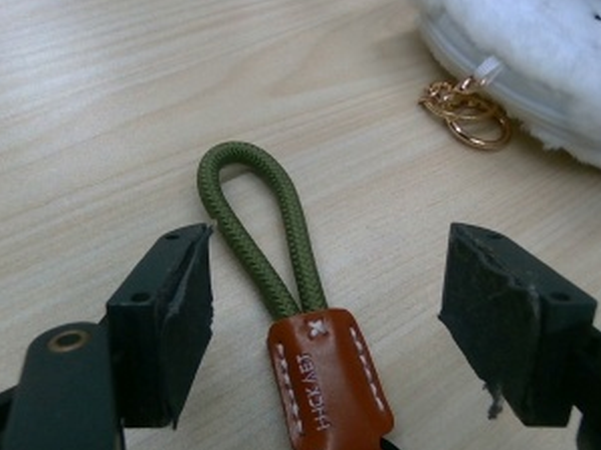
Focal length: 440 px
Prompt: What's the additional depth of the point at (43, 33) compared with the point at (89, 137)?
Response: About 26 millimetres.

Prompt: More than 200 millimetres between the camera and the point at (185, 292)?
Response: No.

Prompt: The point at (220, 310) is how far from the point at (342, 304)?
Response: About 36 millimetres.

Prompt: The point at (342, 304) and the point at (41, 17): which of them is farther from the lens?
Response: The point at (41, 17).

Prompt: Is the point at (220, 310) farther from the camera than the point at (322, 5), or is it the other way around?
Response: The point at (322, 5).

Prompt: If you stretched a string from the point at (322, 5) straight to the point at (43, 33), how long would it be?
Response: About 124 millimetres.

